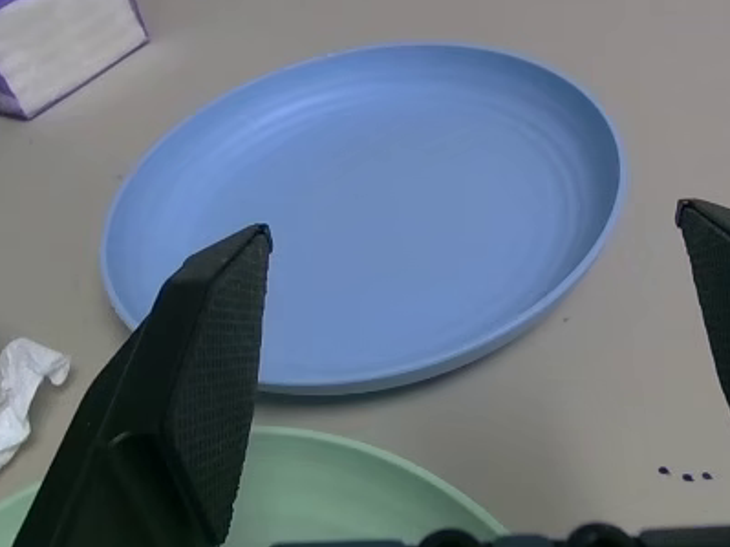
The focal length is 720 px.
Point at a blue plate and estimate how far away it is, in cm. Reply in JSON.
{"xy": [436, 185], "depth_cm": 29.7}
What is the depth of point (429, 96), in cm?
33.3
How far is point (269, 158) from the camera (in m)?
0.320
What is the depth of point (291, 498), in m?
0.201
